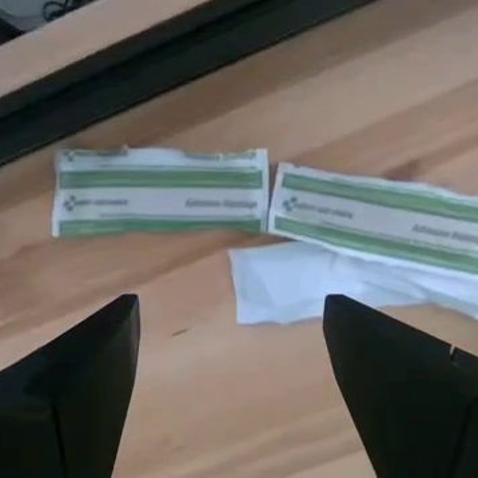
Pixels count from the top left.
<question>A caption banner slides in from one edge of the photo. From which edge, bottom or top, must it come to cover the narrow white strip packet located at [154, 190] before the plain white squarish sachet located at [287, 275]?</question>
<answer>top</answer>
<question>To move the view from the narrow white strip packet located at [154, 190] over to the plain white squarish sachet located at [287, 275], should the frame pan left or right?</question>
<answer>right</answer>
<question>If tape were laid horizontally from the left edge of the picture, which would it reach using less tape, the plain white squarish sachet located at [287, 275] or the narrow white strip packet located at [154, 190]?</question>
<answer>the narrow white strip packet</answer>
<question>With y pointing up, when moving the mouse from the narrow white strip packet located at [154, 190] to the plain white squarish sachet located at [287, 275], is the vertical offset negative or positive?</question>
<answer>negative</answer>
